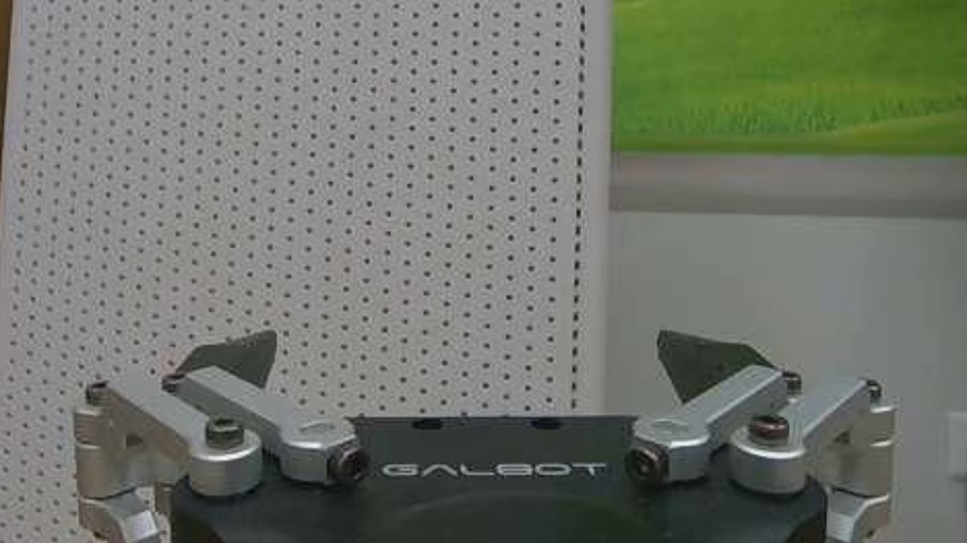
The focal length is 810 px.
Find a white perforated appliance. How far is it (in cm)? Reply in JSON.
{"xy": [310, 44], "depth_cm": 69.7}
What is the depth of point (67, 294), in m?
0.72
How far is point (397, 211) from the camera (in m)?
0.68
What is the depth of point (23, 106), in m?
0.74
